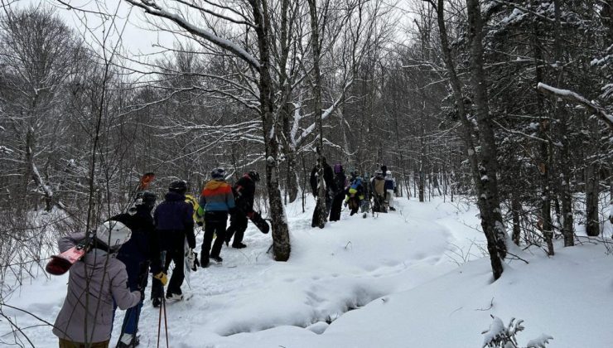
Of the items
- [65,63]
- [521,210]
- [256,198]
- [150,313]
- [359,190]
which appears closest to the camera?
[150,313]

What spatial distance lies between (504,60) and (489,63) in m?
0.28

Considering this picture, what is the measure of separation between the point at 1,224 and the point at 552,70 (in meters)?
11.4

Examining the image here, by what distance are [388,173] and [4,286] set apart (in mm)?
12332

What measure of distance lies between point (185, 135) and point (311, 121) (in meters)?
8.85

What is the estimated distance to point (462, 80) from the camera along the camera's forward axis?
36.2ft

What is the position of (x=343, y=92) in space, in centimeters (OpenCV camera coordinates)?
(119, -264, 1126)

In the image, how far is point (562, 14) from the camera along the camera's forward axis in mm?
5828

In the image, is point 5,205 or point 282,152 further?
point 282,152

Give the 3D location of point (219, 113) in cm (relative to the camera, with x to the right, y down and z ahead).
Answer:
(-428, -297, 1722)

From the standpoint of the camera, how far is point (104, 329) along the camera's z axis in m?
2.80

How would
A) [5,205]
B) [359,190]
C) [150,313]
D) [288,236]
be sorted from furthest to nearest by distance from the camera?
1. [359,190]
2. [5,205]
3. [288,236]
4. [150,313]

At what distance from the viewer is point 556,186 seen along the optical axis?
516 centimetres

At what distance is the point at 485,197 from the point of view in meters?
4.36

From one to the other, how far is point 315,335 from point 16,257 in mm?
6703

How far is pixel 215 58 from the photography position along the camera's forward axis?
12289 mm

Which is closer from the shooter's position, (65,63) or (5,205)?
(5,205)

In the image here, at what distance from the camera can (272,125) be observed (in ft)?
21.6

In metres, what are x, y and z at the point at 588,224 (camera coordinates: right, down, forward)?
(5.63, 1.02, 6.96)

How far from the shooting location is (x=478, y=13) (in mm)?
4414

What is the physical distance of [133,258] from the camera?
4211 mm

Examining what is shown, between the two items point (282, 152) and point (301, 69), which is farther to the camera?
point (282, 152)

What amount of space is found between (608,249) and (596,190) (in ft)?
11.9
